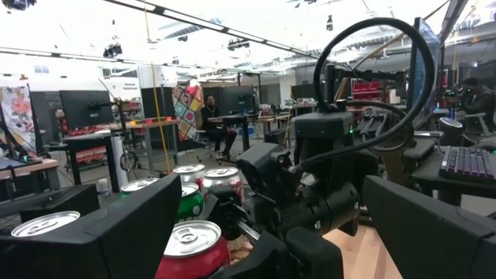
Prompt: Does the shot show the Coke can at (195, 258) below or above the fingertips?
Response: In the shot, the Coke can at (195, 258) is below the fingertips.

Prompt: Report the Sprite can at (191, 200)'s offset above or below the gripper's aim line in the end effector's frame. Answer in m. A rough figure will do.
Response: Shift 0.11 m down.

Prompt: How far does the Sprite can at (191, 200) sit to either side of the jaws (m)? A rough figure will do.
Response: 0.08 m left, roughly.

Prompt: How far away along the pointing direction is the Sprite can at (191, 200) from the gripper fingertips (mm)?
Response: 163 mm or so.

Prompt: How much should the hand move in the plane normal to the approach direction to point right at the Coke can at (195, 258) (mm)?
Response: It's 52 mm left and 93 mm down.

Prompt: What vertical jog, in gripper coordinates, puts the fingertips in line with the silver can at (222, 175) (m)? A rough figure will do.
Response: The gripper should go 0.12 m down.

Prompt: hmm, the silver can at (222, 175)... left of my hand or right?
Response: Left, I think.

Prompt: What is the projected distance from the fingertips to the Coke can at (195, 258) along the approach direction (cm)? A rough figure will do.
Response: Still 5 cm.

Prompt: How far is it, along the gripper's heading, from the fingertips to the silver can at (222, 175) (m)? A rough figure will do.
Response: Roughly 0.24 m ahead of the tips.

